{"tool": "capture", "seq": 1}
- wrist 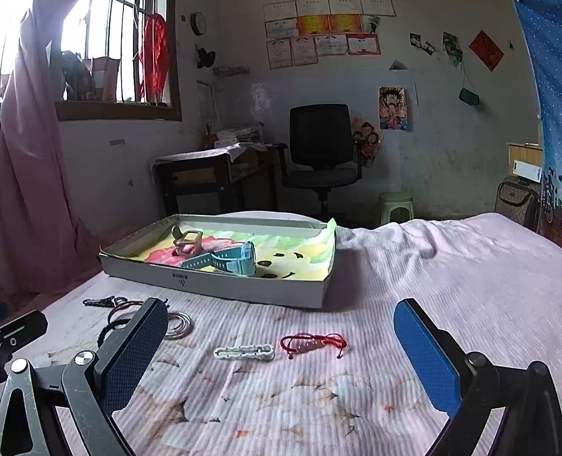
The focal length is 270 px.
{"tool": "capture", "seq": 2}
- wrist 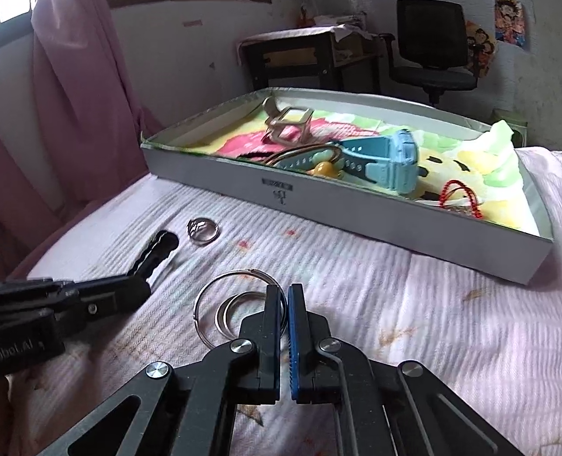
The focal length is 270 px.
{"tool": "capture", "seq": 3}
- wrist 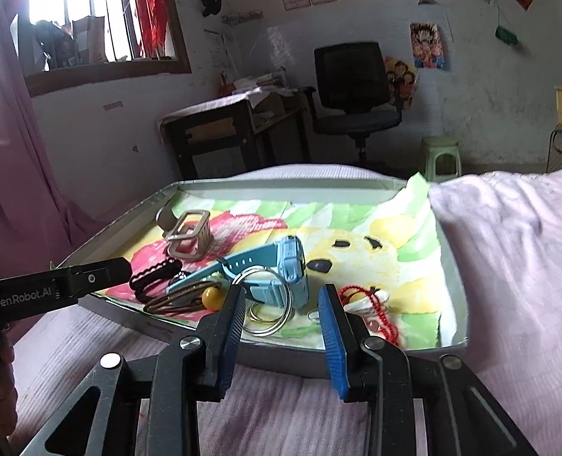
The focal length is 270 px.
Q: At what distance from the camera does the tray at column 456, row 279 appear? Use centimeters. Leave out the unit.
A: 14.8
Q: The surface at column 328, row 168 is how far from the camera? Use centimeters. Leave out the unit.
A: 47.3
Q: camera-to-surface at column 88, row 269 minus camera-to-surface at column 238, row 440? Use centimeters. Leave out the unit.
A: 2.9
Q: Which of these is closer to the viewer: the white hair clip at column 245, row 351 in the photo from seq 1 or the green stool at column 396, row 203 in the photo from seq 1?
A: white hair clip
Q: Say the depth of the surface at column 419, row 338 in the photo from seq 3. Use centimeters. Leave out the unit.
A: 14.1
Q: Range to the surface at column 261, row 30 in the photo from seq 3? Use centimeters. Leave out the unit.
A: 163.2
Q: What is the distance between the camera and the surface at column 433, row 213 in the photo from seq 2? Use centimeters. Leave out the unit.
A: 12.6
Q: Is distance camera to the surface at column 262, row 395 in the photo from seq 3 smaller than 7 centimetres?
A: No
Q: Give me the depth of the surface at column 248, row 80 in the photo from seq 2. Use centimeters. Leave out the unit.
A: 101.6
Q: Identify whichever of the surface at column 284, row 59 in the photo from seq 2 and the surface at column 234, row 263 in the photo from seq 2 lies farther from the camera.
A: surface at column 284, row 59 in the photo from seq 2
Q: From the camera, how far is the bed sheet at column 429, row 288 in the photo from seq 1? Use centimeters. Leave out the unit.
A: 33.9
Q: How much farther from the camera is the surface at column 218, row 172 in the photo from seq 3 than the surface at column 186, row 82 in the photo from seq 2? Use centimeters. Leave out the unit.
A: 59.5
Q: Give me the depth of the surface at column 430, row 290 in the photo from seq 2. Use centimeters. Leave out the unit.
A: 12.7
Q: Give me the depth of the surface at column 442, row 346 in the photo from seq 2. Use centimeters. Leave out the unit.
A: 10.3
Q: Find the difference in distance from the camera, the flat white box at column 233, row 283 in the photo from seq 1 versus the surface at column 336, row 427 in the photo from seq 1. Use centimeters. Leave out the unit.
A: 16.2
